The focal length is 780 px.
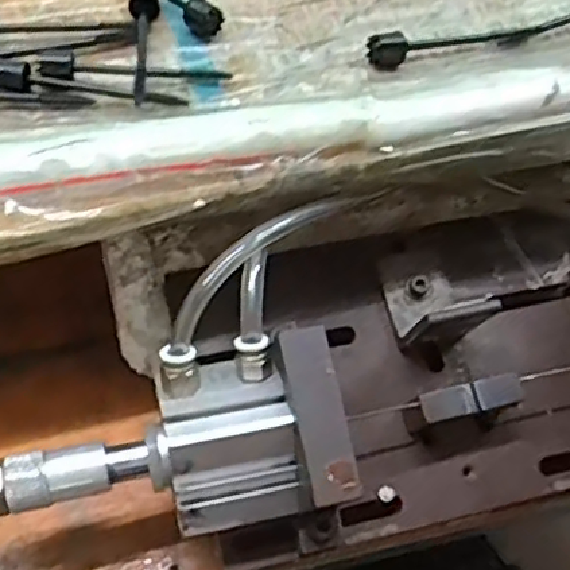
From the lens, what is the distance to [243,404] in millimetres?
318

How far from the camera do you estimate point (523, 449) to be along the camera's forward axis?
388mm

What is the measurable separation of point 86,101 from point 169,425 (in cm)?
15.0

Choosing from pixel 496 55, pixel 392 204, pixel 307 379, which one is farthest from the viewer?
pixel 392 204

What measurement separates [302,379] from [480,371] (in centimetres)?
12.6

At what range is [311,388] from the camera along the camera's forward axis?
0.31 metres

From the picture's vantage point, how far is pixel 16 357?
0.42 m

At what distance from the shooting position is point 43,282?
43.6 cm

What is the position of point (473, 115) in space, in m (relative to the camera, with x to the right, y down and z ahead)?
(0.083, -0.074, 0.346)

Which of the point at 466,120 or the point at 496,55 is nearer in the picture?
the point at 466,120

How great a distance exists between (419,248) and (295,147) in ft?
0.38

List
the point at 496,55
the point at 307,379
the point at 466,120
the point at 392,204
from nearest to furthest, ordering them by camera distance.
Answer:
the point at 307,379 → the point at 466,120 → the point at 496,55 → the point at 392,204

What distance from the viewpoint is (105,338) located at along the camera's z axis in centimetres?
41.7

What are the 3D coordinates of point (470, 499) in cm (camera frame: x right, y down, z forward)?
(9.0, 10.4, 37.8)

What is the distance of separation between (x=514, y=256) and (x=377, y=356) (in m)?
0.10

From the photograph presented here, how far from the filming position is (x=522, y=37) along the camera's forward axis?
0.40 m

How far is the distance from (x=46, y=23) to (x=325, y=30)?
0.14 meters

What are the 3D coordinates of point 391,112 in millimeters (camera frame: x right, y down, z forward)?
(46, -74, 338)

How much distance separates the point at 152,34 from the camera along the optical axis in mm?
380

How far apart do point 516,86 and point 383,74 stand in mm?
61

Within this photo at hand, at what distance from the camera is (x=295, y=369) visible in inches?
12.31

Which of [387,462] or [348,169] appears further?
[387,462]
